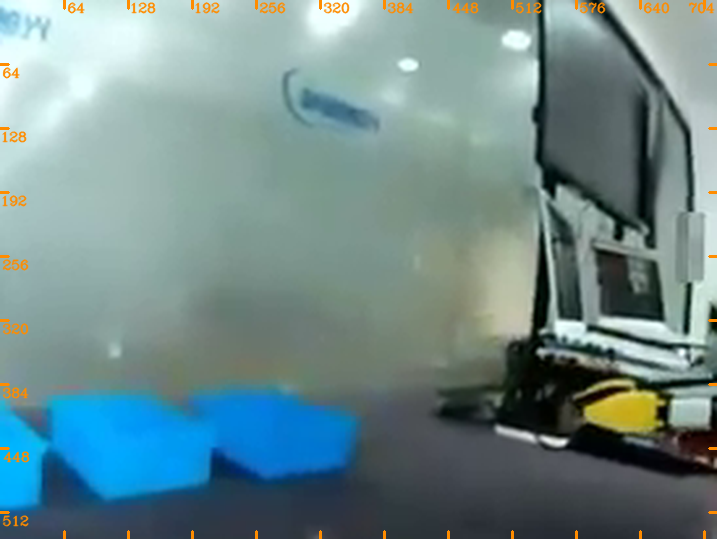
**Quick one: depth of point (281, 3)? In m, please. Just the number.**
0.93

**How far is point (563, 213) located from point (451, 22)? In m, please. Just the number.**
0.58

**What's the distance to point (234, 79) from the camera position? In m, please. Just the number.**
0.87

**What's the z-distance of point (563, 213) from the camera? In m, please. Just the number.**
1.10

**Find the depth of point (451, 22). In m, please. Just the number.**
1.31

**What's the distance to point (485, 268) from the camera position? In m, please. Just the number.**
1.42

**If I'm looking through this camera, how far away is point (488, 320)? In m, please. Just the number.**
1.44

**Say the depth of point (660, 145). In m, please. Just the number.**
1.31

